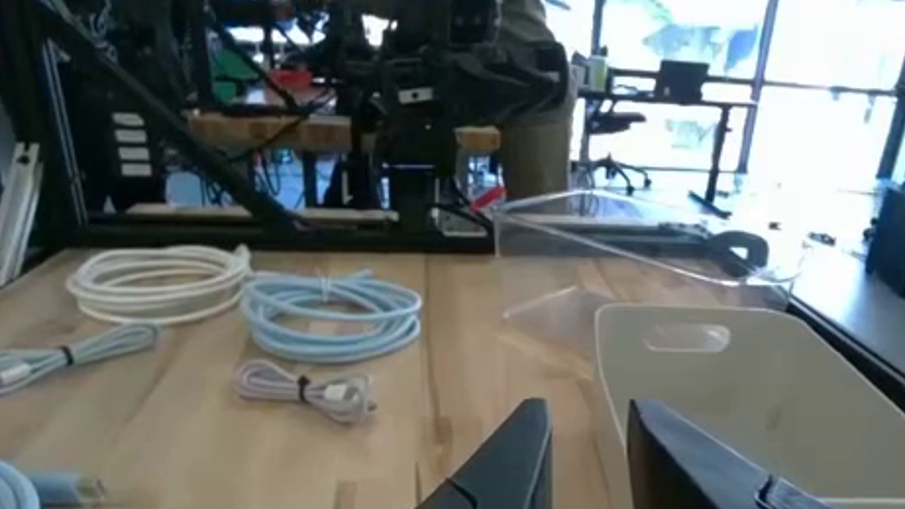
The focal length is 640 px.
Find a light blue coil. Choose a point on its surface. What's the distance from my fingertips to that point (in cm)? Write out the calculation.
Where the fingertips would meet: pixel (603, 435), depth ≈ 10.9 cm
Light blue coil: pixel (281, 297), depth ≈ 54.5 cm
Forward = object depth − fingertip depth = 54.5 − 10.9 = 43.6 cm
Right of the fingertips ≈ -23.2 cm
Down from the fingertips ≈ -4.3 cm
Total distance = √(forward² + right² + down²) = √(43.6² + (-23.2)² + (-4.3)²) = 49.6 cm
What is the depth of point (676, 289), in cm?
68.6
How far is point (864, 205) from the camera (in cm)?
413.7
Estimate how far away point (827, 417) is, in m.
0.370
